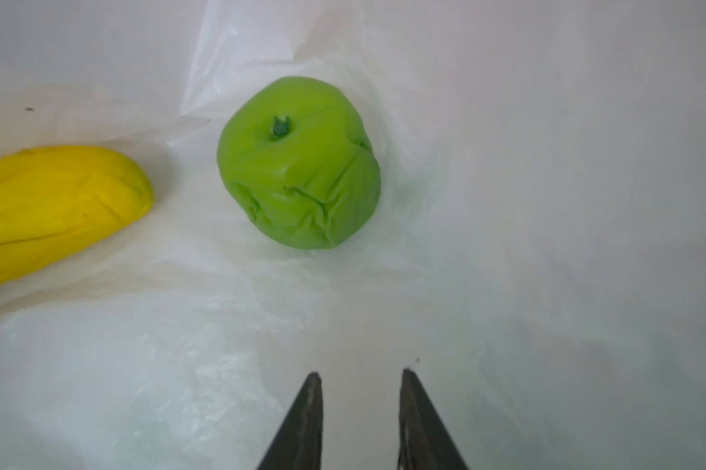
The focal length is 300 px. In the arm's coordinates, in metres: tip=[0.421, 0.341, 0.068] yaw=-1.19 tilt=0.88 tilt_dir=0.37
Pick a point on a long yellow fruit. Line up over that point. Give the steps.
Long yellow fruit: pixel (28, 213)
Going straight down, the gripper lands at: (354, 377)
Offset right in the image ≈ -0.156 m
Offset up in the image ≈ 0.068 m
Image right, in the arm's axes = (cos(yaw), sin(yaw)) = (cos(-1.19), sin(-1.19)) = (0.372, -0.928)
Image up, in the arm's axes = (-sin(yaw), cos(yaw)) = (0.928, 0.372)
Move = offset right × image right + offset up × image up = -0.156 × (0.372, -0.928) + 0.068 × (0.928, 0.372) = (0.005, 0.170) m
Target = tip + move = (0.421, 0.341) + (0.005, 0.170) = (0.426, 0.511) m
Distance to move = √(0.005² + 0.170²) = 0.170 m
Lined up before moving (within 0.02 m)? 0.170 ≥ 0.02, so no
